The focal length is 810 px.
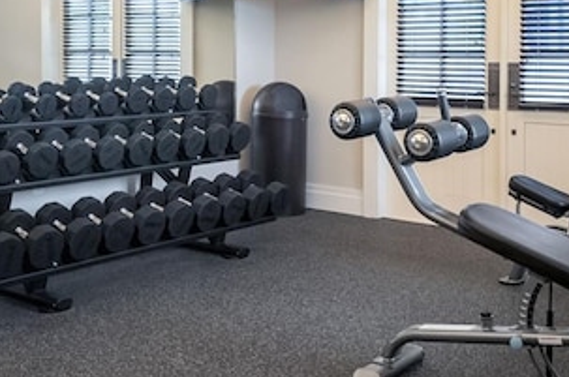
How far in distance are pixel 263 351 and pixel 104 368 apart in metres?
0.61

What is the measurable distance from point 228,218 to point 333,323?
1.19 metres

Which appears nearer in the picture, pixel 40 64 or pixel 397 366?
pixel 397 366

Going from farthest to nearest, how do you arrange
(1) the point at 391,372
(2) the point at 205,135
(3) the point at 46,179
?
(2) the point at 205,135, (3) the point at 46,179, (1) the point at 391,372

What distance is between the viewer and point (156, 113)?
453 cm

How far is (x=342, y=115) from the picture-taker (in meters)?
2.68

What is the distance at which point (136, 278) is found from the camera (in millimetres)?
4233

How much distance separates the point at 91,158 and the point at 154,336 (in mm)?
1070

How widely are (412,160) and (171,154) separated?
194 centimetres

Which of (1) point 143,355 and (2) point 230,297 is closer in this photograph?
(1) point 143,355

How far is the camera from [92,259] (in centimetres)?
379

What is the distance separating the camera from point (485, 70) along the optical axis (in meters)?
5.39

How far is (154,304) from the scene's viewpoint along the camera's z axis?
3.78m

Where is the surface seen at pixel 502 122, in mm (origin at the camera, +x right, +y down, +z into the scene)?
(1430, -437, 5347)

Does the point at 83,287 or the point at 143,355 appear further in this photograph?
the point at 83,287

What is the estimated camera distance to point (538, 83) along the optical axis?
5200 mm

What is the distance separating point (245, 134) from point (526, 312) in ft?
8.08

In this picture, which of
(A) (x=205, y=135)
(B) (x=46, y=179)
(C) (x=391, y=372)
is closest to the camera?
(C) (x=391, y=372)

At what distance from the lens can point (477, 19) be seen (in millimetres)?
5386

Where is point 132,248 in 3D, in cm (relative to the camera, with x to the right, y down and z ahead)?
(-76, 30, 400)

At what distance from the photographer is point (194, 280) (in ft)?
13.8

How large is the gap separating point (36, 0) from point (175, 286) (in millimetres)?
1873

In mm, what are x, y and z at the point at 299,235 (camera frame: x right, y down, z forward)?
(94, 302, 5296)
